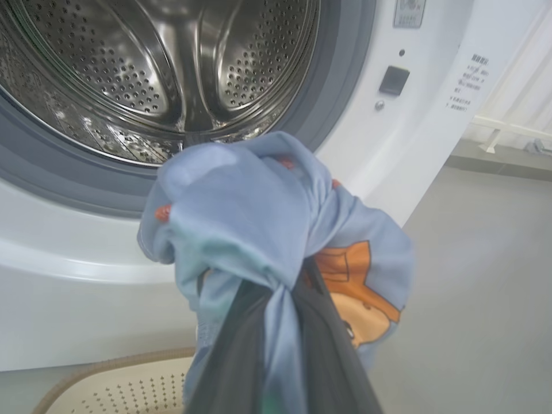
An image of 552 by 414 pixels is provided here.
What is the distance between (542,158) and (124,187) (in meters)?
2.21

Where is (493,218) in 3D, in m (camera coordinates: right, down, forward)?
(0.866, 0.044, 1.056)

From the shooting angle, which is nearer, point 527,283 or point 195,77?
point 195,77

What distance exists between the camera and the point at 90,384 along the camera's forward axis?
0.31 metres

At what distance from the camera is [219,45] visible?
496mm

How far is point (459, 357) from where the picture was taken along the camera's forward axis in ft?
1.80

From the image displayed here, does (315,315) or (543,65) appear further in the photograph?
(543,65)

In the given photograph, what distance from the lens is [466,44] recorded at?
0.21m

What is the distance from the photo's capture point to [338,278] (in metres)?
0.10

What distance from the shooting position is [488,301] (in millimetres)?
696

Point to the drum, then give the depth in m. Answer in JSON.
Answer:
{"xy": [153, 74], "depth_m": 0.508}

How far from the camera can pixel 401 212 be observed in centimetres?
32.7

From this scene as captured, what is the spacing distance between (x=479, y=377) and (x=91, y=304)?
69.4 centimetres

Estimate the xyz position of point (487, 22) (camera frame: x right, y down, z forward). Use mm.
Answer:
(163, -143, 206)

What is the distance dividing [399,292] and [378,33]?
20.7 centimetres

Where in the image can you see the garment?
[244, 218]

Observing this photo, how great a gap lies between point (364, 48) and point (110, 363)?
15.87 inches

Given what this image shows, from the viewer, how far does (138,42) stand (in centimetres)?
47.7

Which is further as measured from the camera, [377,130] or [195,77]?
[195,77]
